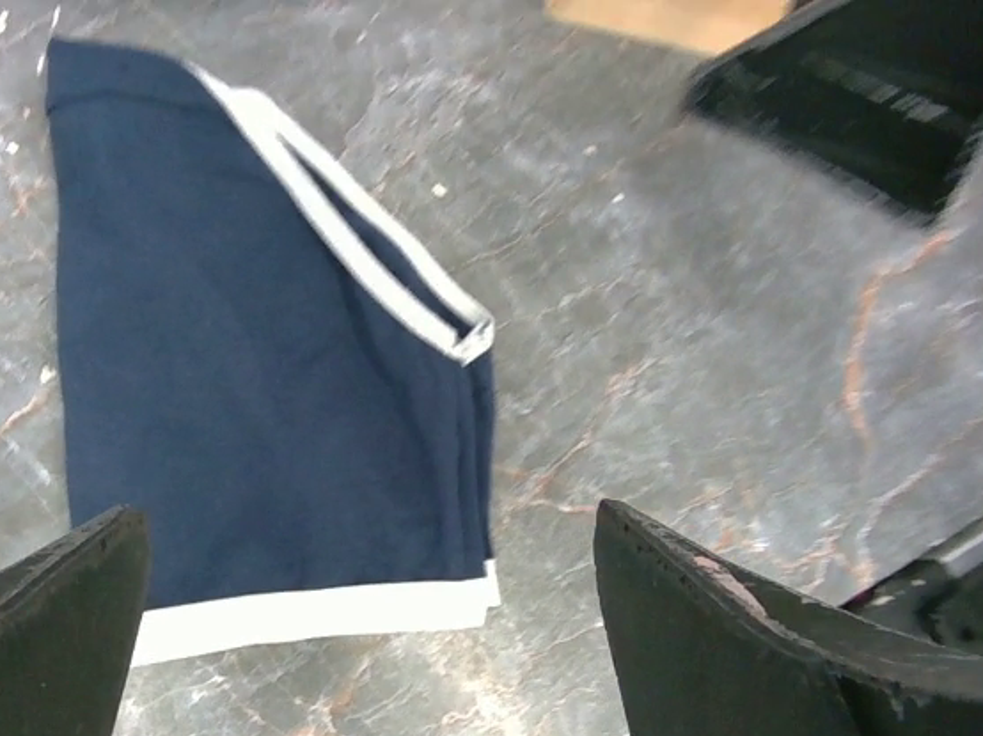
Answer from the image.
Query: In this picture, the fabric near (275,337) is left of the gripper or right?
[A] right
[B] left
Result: [B] left
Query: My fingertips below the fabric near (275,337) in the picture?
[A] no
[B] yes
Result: [B] yes
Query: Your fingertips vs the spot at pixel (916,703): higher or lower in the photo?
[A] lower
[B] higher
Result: [B] higher
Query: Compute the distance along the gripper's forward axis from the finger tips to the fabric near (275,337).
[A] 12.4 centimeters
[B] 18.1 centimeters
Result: [A] 12.4 centimeters
